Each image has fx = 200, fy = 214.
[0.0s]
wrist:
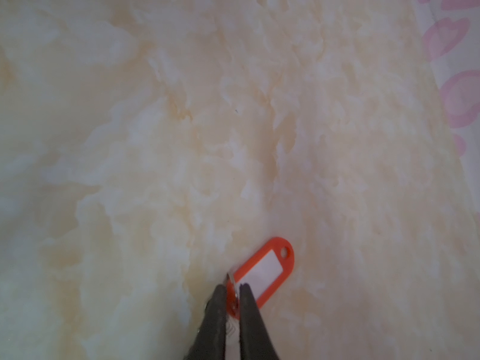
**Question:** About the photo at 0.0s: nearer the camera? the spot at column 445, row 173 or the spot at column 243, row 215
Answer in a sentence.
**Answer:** The spot at column 243, row 215 is nearer.

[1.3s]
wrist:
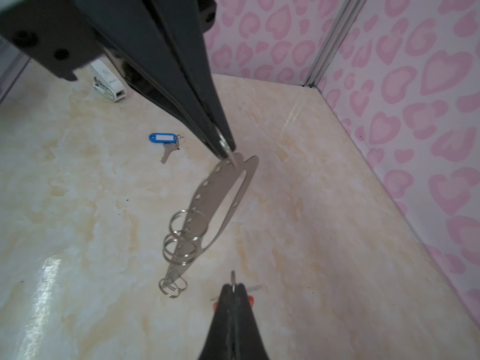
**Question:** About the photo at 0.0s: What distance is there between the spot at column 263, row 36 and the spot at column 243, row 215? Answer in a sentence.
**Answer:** My estimate is 12.1 centimetres.

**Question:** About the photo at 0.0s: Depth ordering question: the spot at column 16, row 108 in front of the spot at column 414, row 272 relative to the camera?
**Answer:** yes

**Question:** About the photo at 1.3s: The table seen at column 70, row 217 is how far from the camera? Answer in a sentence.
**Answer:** The camera is 24.8 centimetres from the table seen at column 70, row 217.

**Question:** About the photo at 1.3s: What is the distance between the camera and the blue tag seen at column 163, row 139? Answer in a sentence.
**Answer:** That's 35.8 centimetres.

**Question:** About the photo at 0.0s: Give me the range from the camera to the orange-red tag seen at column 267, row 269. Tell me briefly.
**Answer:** Somewhere near 11.1 centimetres.

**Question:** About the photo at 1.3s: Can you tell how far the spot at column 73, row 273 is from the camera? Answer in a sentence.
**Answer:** That's 21.7 centimetres.

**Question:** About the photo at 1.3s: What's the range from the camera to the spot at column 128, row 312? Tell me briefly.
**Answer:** Maybe 21.2 centimetres.

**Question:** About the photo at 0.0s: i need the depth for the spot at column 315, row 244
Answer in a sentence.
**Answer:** The spot at column 315, row 244 sits about 13.1 centimetres away.

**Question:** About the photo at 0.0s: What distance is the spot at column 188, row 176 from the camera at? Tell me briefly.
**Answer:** Depth: 10.6 centimetres.

